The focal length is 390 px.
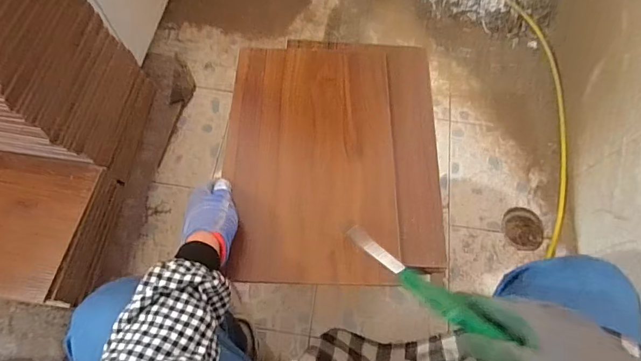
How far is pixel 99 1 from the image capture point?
77.9 cm

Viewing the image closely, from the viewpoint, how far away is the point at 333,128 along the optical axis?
0.585 metres

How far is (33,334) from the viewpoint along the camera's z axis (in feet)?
2.334

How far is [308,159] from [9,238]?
57.7 cm

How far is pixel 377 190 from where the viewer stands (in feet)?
1.785

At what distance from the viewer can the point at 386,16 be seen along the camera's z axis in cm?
126.3

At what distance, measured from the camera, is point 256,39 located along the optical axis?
47.57 inches

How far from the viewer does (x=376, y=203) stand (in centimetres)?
53.5

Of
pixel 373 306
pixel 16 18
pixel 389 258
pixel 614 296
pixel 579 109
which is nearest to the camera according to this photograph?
pixel 389 258

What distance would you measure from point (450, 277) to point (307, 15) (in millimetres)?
898

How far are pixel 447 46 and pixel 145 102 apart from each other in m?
0.896

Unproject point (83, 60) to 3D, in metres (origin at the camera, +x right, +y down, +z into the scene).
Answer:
(-0.414, -0.210, 0.678)

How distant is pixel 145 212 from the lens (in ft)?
3.153

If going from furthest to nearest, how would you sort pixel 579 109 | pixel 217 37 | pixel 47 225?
1. pixel 217 37
2. pixel 579 109
3. pixel 47 225

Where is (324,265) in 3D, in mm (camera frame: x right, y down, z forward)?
(4, 108, 494)

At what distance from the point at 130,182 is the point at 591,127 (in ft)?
3.660

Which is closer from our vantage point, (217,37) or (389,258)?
(389,258)

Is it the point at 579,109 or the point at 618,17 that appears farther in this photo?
the point at 579,109

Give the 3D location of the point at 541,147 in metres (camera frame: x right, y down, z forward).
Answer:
(0.606, -0.091, 1.062)

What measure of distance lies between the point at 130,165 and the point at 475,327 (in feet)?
2.549

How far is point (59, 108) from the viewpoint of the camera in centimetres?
63.7

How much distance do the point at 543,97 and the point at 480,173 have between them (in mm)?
317

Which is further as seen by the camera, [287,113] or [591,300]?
[287,113]
